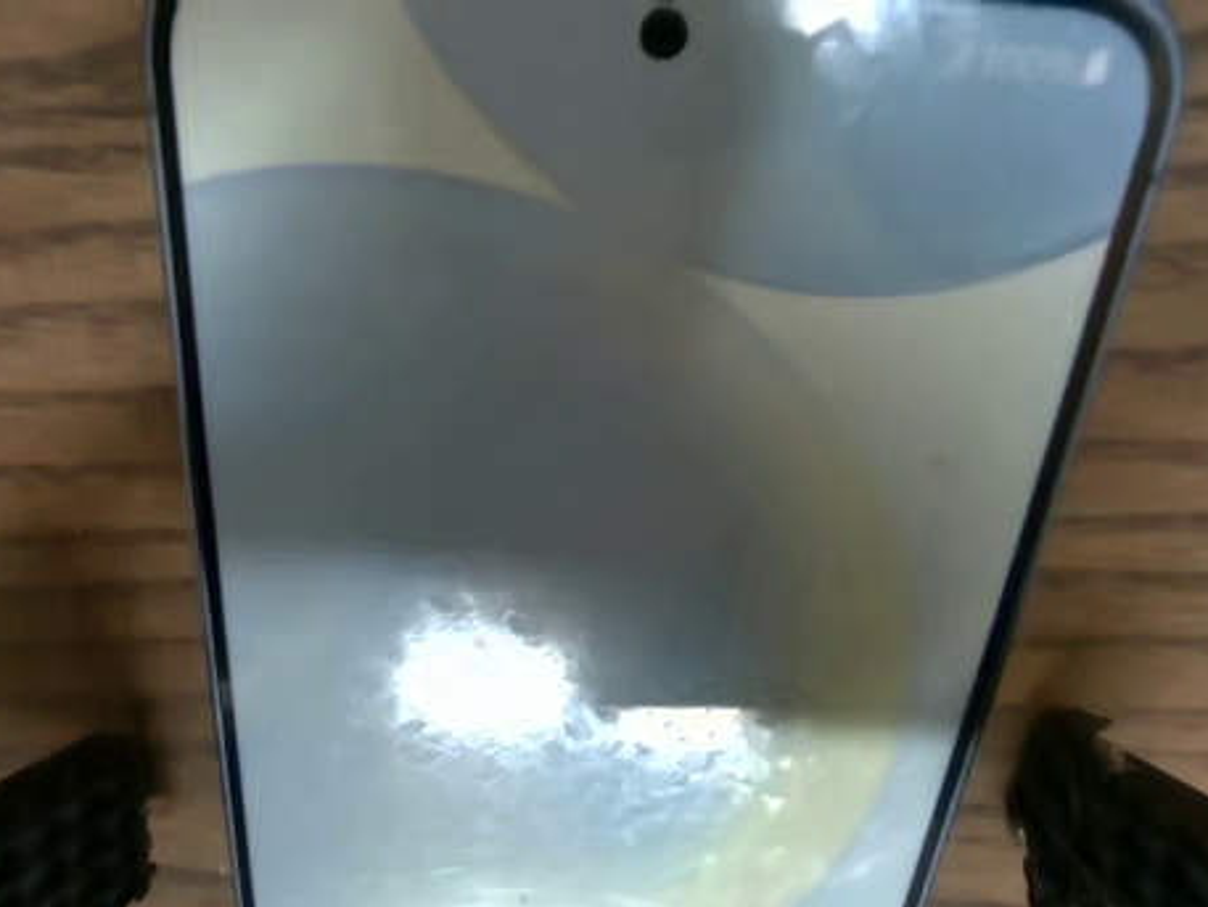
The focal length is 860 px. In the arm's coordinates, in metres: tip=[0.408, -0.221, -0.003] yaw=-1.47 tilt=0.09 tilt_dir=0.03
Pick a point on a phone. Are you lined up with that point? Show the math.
Phone: at (648, 268)
Going straight down, the gripper lands at: (551, 781)
Gap right in the picture: about 0.008 m
Gap up in the picture: about 0.057 m
Picture right, in the arm's axes = (cos(yaw), sin(yaw)) = (cos(-1.47), sin(-1.47)) = (0.101, -0.995)
Picture up, in the arm's axes = (-sin(yaw), cos(yaw)) = (0.995, 0.101)
Move = gap right * picture right + gap up * picture up = 0.008 * (0.101, -0.995) + 0.057 * (0.995, 0.101) = (0.058, -0.002) m
Target = tip + move = (0.408, -0.221) + (0.058, -0.002) = (0.466, -0.223) m
Distance to move = sqrt(0.058^2 + (-0.002)^2) = 0.058 m
Lined up (within 0.02 m)? 0.058 >= 0.02, so no
